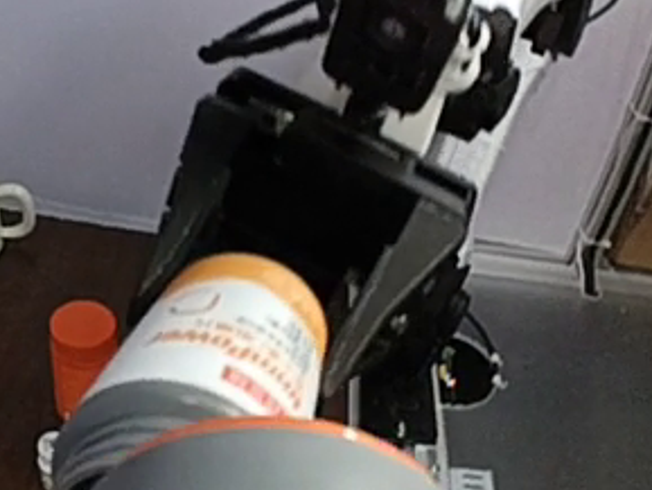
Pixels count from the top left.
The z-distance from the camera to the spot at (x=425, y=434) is 660 millimeters.
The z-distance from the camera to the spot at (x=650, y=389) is 760 millimeters.
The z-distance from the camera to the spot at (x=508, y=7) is 430 millimeters.
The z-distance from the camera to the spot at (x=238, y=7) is 735 millimeters.
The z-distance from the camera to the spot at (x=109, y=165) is 851 millimeters.
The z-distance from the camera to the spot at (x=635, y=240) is 882 millimeters.
